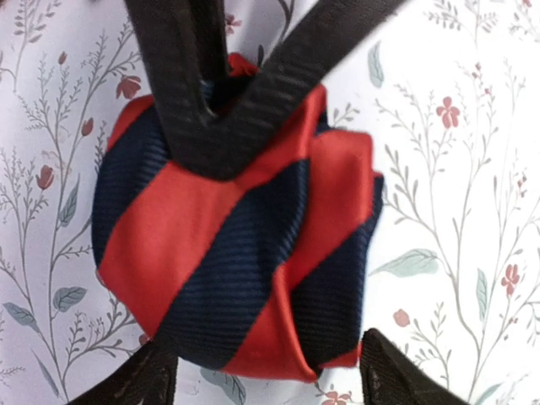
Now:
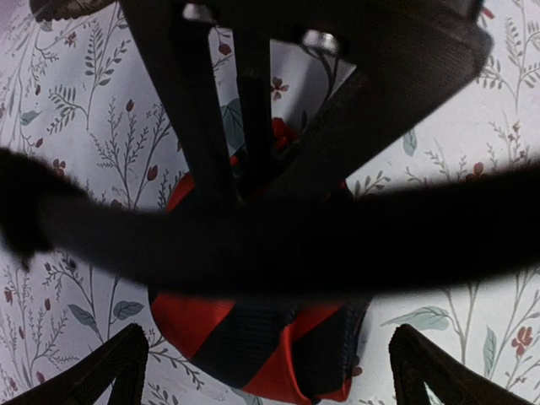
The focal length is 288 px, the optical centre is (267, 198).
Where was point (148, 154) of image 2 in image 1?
[83, 107]
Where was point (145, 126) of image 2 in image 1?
[79, 76]
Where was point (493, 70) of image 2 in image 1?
[451, 13]
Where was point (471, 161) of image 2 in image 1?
[439, 95]
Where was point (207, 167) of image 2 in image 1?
moved
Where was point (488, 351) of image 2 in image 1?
[480, 293]
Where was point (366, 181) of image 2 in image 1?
[334, 114]
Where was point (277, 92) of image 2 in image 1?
[229, 27]
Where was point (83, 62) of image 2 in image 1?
[12, 23]
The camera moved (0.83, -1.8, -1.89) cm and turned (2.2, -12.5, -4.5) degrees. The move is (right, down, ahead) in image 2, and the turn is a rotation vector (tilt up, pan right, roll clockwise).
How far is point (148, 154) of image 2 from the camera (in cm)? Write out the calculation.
Match in image 1: (83, 107)
Lens distortion: too large to triangulate
Depth by eye ≈ 13.8 cm
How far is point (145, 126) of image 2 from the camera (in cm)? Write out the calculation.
Match in image 1: (79, 76)
Lens distortion: too large to triangulate
Depth by eye ≈ 14.0 cm
